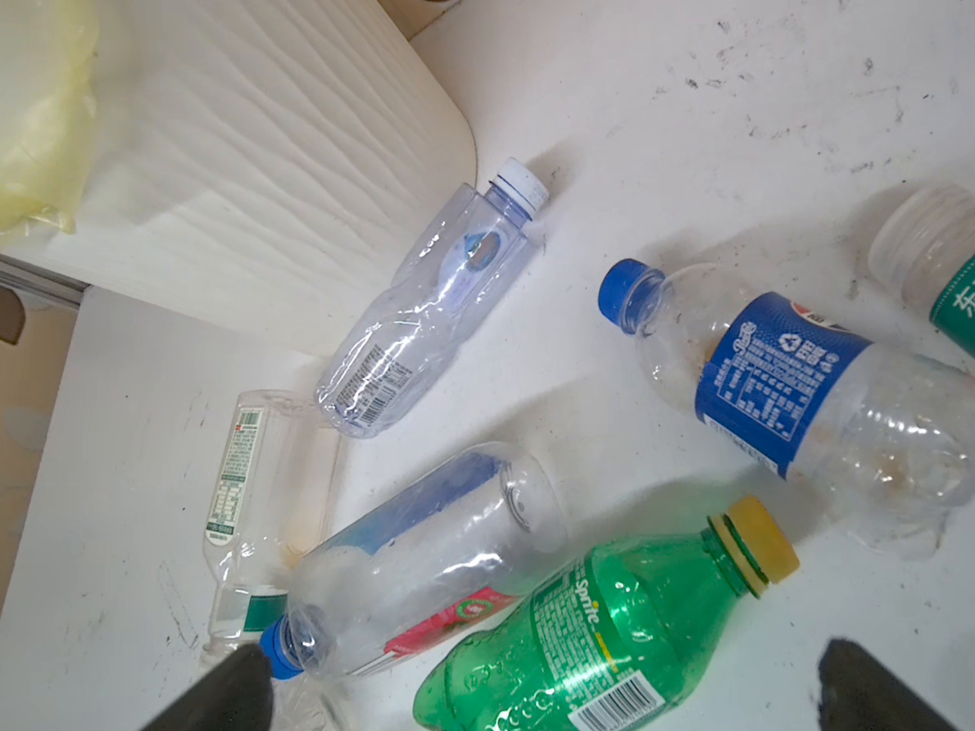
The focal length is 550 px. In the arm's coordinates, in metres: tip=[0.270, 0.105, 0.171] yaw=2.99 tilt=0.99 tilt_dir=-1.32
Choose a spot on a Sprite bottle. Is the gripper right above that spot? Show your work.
Sprite bottle: pixel (600, 650)
Where the gripper would land: (749, 648)
Error right in the picture ≈ -0.039 m
Error up in the picture ≈ 0.000 m
Picture right, in the arm's axes = (cos(yaw), sin(yaw)) = (cos(2.99), sin(2.99)) = (-0.989, 0.151)
Picture up, in the arm's axes = (-sin(yaw), cos(yaw)) = (-0.151, -0.989)
Move = error right × picture right + error up × picture up = -0.039 × (-0.989, 0.151) + 0.000 × (-0.151, -0.989) = (0.039, -0.006) m
Target = tip + move = (0.270, 0.105) + (0.039, -0.006) = (0.309, 0.099) m
Length of the move = √(0.039² + (-0.006)²) = 0.039 m
Lined up (within 0.02 m)? 0.039 ≥ 0.02, so no
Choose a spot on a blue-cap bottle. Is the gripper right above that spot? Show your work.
Blue-cap bottle: pixel (762, 377)
Where the gripper would land: (749, 648)
Error right in the picture ≈ 0.029 m
Error up in the picture ≈ 0.084 m
Picture right, in the arm's axes = (cos(yaw), sin(yaw)) = (cos(2.99), sin(2.99)) = (-0.989, 0.151)
Picture up, in the arm's axes = (-sin(yaw), cos(yaw)) = (-0.151, -0.989)
Move = error right × picture right + error up × picture up = 0.029 × (-0.989, 0.151) + 0.084 × (-0.151, -0.989) = (-0.041, -0.079) m
Target = tip + move = (0.270, 0.105) + (-0.041, -0.079) = (0.229, 0.026) m
Length of the move = √((-0.041)² + (-0.079)²) = 0.089 m
Lined up (within 0.02 m)? 0.089 ≥ 0.02, so no
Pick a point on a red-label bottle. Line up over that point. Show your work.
Red-label bottle: pixel (422, 556)
Where the gripper would land: (749, 648)
Error right in the picture ≈ -0.120 m
Error up in the picture ≈ 0.032 m
Picture right, in the arm's axes = (cos(yaw), sin(yaw)) = (cos(2.99), sin(2.99)) = (-0.989, 0.151)
Picture up, in the arm's axes = (-sin(yaw), cos(yaw)) = (-0.151, -0.989)
Move = error right × picture right + error up × picture up = -0.120 × (-0.989, 0.151) + 0.032 × (-0.151, -0.989) = (0.114, -0.050) m
Target = tip + move = (0.270, 0.105) + (0.114, -0.050) = (0.384, 0.055) m
Length of the move = √(0.114² + (-0.050)²) = 0.124 m
Lined up before the move (within 0.02 m)? 0.124 ≥ 0.02, so no
